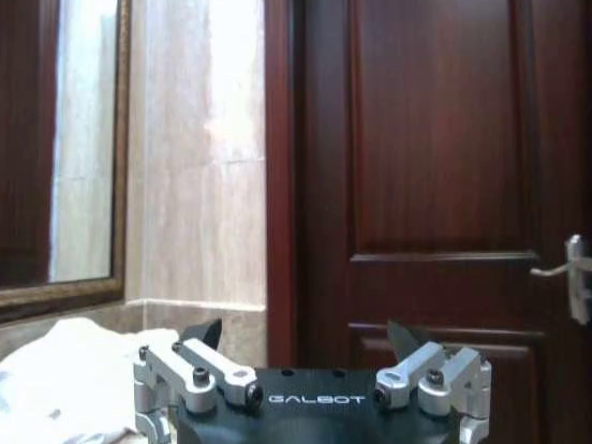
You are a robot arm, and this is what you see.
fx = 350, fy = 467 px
In the actual world, the spot at pixel (6, 408) is how far from the towel at pixel (58, 393)? Use centimetres.
Answer: Roughly 7.2 cm in a straight line.
Depth of the towel at pixel (58, 393) from the viewer? Use centimetres.
Answer: About 56.1 cm.
Is the distance from the camera to the spot at pixel (390, 386) smaller than the distance from the camera to the spot at pixel (532, 53)? Write 1 for yes and 0 for no.
Answer: 1
Depth to the spot at pixel (218, 166), please. Use centimetres.
Answer: That's 96.9 cm.
Compared with the spot at pixel (85, 192), is the spot at pixel (6, 408) farther from the camera? Write 1 for yes and 0 for no.
Answer: 0
Pick the nearer of the spot at pixel (240, 256) and the spot at pixel (38, 197).
Answer: The spot at pixel (240, 256) is closest.
